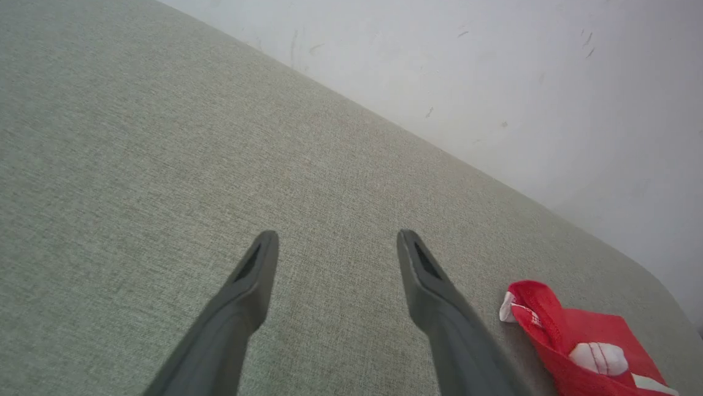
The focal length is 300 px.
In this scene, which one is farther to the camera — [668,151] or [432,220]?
[668,151]

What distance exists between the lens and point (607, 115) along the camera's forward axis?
491 mm

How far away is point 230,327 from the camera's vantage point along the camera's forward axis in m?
0.067

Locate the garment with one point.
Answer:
(596, 376)

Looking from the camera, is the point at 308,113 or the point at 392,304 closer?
the point at 392,304

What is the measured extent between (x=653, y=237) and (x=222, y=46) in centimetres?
88.4

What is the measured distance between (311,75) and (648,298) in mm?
588

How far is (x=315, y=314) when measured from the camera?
17.5 cm

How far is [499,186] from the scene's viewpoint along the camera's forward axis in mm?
383

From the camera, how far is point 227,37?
15.06 inches

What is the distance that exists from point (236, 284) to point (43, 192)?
6.39 inches

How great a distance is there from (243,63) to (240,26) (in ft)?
0.749

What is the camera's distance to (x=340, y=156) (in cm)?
28.1

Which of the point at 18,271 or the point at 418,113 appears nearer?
the point at 18,271

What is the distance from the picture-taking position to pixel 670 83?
0.441 m

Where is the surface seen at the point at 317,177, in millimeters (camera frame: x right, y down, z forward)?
(-28, -17, 247)

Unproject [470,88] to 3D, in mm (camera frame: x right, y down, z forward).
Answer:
(198, -184, 505)

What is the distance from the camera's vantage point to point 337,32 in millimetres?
487
